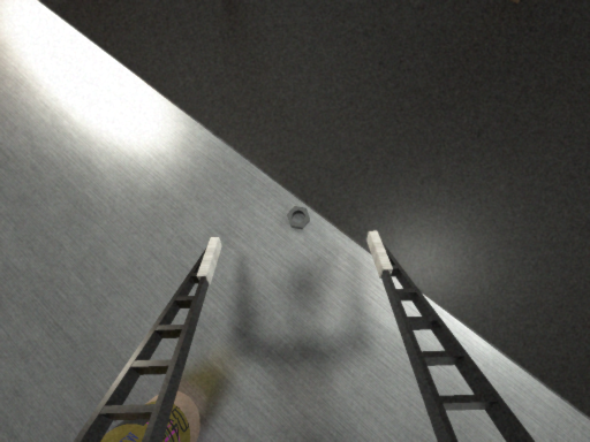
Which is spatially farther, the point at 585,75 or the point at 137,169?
the point at 585,75

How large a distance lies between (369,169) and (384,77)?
1.449ft

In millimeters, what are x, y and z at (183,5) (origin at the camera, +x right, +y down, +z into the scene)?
(-546, -1061, 1202)

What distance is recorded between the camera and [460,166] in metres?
0.944

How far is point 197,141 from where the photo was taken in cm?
22.1

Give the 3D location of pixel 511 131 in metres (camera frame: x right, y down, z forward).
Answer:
(0.858, -0.355, 0.972)

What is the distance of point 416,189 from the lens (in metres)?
0.928

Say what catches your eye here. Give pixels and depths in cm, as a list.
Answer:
- nut (294,212): 19.5 cm

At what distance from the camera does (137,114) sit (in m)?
0.231

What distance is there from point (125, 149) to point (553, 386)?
1235mm

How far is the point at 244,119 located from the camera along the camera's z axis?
1.031 m

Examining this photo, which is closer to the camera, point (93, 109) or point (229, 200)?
point (229, 200)

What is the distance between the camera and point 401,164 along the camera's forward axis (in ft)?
3.134

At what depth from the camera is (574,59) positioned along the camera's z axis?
3.427 feet

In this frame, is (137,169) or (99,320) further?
(137,169)

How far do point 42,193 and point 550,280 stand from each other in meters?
1.271

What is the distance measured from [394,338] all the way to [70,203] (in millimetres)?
285

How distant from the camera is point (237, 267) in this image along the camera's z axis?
0.631 feet
